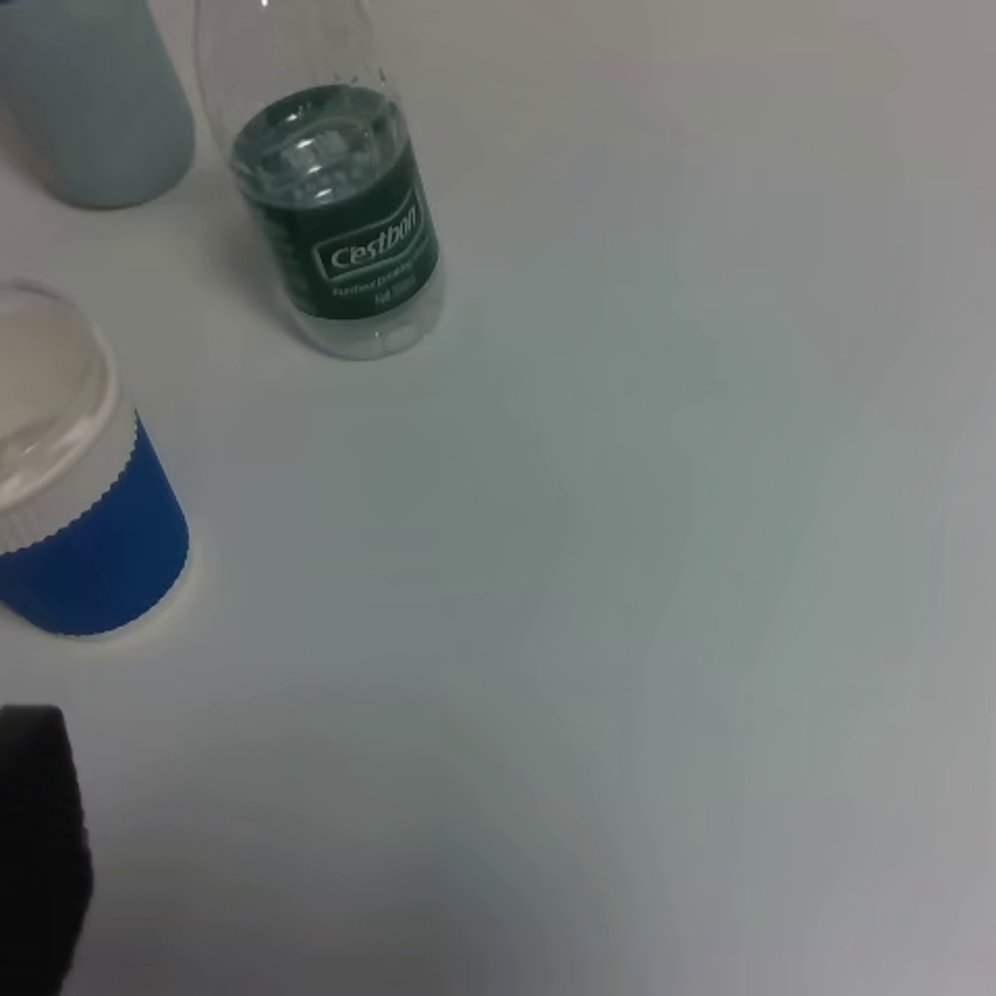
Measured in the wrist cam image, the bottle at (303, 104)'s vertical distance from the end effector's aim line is 0.037 m up.
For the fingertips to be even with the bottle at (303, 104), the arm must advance 0.281 m.
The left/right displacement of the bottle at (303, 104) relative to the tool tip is 0.072 m left.
